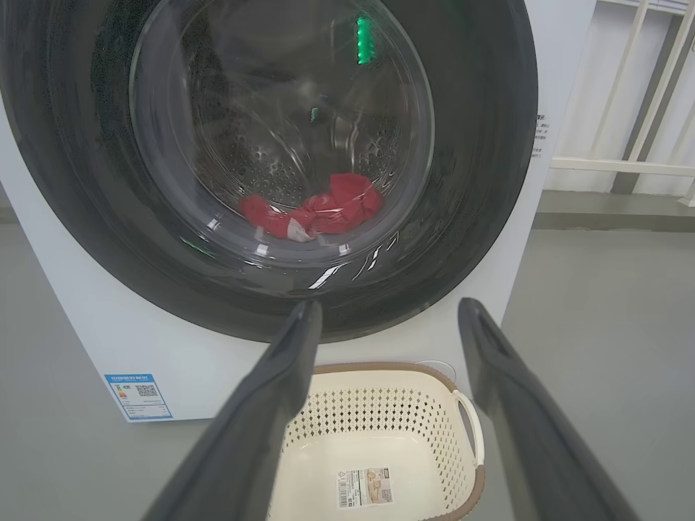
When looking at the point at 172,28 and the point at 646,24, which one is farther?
the point at 646,24

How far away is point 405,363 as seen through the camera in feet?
1.728

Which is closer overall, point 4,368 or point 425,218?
point 425,218

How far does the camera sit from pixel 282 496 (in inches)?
18.34

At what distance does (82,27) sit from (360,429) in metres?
0.584

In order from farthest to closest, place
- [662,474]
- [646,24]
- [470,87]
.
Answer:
[646,24] → [662,474] → [470,87]

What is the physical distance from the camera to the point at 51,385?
2.001 feet

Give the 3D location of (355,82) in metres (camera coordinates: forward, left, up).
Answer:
(0.401, -0.010, 0.199)

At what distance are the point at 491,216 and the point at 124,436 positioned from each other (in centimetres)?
60.5

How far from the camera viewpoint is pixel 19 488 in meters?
0.469

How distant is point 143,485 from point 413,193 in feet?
1.729

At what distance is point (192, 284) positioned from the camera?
44.0cm

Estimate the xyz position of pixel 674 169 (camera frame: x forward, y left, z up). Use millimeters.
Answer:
(1127, -1180, 335)

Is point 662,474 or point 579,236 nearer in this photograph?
point 662,474

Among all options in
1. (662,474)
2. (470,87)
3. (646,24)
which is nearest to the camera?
(470,87)

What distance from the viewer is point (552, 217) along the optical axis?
47.50 inches

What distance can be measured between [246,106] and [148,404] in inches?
17.89

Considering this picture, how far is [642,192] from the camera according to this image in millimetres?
1231

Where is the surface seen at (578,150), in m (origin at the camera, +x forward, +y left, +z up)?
(1.216, -0.851, 0.412)

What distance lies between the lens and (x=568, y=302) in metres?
0.901

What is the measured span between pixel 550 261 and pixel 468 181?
86.7cm

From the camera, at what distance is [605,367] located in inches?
27.73

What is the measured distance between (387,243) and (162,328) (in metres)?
0.315
